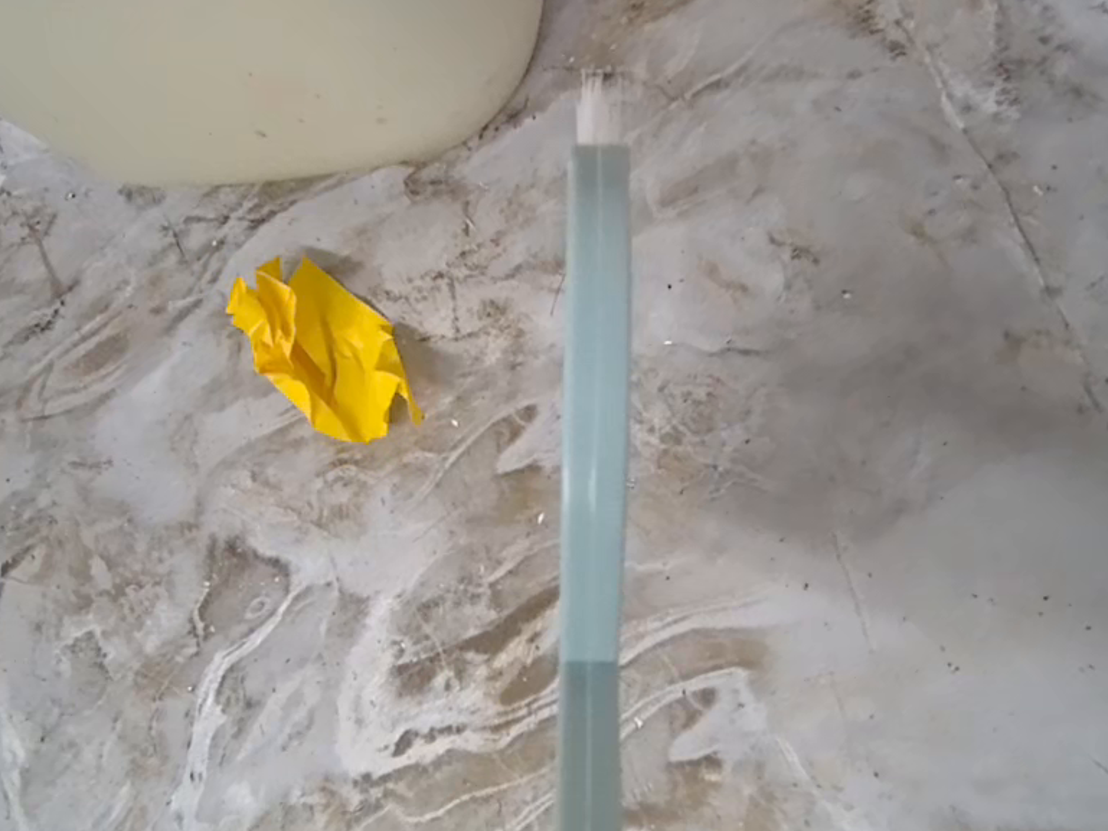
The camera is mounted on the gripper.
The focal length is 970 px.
Does the yellow paper scrap fit in 6 cm of space side to side?
=> yep
How long does the yellow paper scrap measure from end to end in cm? Digits only.
=> 6
Report the depth value at the yellow paper scrap. Answer in cm. Digits only.
=> 31
